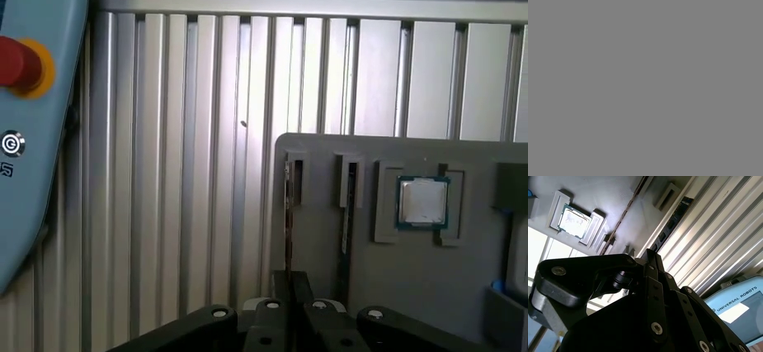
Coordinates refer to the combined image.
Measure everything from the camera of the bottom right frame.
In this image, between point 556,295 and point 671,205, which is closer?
point 556,295

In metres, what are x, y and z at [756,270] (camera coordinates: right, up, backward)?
(0.218, -0.014, -0.282)

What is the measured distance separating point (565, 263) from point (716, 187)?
0.219 m

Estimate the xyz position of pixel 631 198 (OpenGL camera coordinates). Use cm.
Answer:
(-1.9, 9.0, -19.9)

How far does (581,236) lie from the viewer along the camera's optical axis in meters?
0.210

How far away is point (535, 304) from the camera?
2.86 inches

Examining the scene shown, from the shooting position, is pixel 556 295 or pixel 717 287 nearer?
pixel 556 295

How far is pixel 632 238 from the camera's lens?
22.8 cm

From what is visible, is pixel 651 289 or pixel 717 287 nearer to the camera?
pixel 651 289

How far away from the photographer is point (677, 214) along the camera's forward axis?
0.483 feet

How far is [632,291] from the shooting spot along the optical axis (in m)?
0.101

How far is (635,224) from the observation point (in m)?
0.217

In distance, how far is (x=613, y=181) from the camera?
0.614ft

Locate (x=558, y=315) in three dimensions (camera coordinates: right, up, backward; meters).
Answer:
(-0.038, -0.023, -0.063)

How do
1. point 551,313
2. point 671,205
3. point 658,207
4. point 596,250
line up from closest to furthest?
point 551,313
point 658,207
point 671,205
point 596,250

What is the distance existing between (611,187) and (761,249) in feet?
0.898

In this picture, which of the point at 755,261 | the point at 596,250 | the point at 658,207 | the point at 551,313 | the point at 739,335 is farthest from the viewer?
the point at 739,335

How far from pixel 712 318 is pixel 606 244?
169mm

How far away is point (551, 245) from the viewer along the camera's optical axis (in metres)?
0.232

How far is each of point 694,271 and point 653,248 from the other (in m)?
0.144

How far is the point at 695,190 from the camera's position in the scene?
7.99 inches

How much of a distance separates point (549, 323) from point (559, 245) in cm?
19.7

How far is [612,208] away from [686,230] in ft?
0.387
